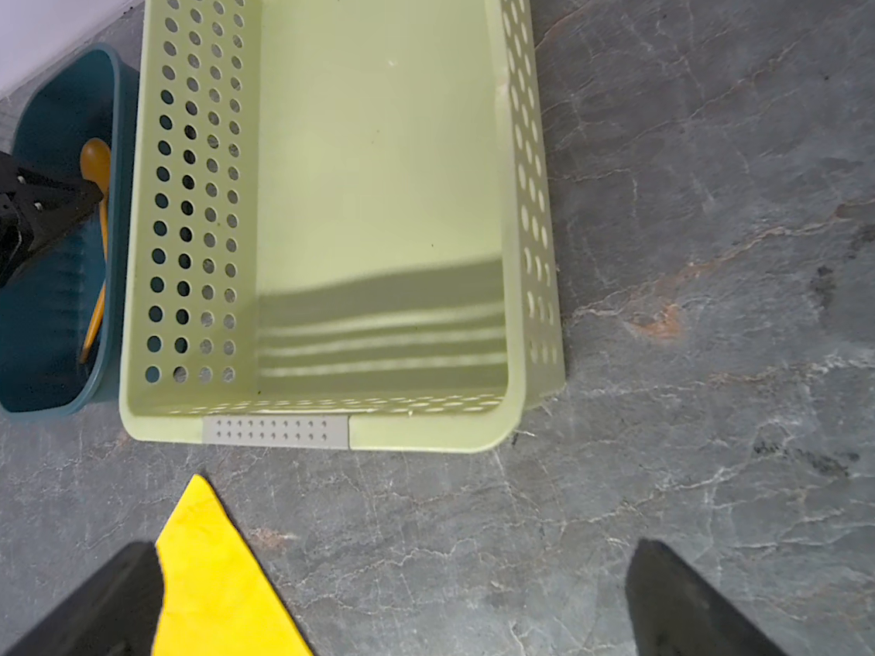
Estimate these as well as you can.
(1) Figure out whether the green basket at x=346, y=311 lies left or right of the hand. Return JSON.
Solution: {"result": "left"}
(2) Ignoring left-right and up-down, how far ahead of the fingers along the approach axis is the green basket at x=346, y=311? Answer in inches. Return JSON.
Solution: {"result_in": 7.5}
